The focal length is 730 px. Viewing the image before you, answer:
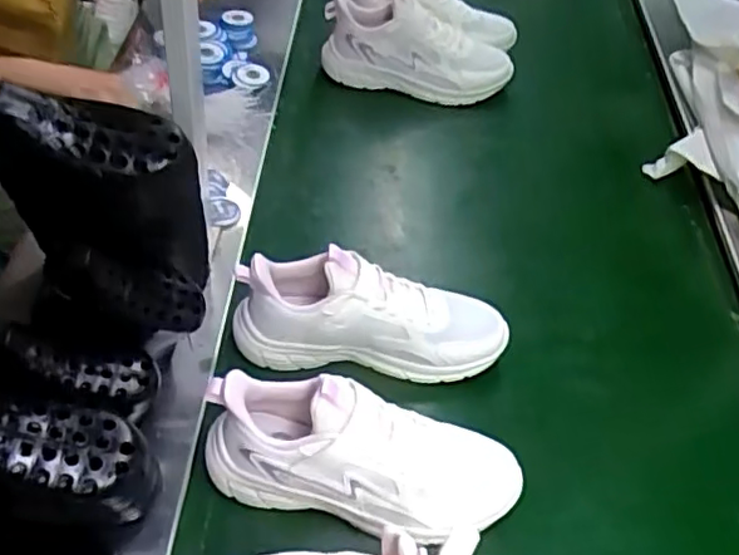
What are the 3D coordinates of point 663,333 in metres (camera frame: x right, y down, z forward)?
(0.321, 0.061, 0.816)

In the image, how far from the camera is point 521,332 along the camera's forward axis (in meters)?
0.792

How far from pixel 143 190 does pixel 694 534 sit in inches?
21.89

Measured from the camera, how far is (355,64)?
1004 millimetres

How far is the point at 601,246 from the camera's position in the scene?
89.1 centimetres

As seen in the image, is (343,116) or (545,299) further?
(343,116)

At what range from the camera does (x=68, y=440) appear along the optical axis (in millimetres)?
473

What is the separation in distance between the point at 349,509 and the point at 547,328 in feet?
1.048

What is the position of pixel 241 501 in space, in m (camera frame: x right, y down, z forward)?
(-0.112, 0.196, 0.631)

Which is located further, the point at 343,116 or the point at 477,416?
the point at 343,116

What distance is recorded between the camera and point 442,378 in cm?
73.1

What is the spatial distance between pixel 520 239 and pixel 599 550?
36.6cm

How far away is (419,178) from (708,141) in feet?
1.120

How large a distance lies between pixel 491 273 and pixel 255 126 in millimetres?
355

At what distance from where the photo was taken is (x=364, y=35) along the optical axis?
971mm

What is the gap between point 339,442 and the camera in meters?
0.569

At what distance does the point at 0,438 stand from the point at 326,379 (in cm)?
23.4

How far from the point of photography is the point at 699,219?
906mm

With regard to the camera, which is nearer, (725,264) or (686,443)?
(686,443)

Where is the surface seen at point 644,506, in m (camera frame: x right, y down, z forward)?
(0.249, 0.208, 0.675)

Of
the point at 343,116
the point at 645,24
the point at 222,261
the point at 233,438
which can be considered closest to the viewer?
the point at 233,438

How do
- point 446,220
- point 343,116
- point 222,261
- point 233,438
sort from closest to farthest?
point 233,438
point 222,261
point 446,220
point 343,116

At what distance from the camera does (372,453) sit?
584 millimetres
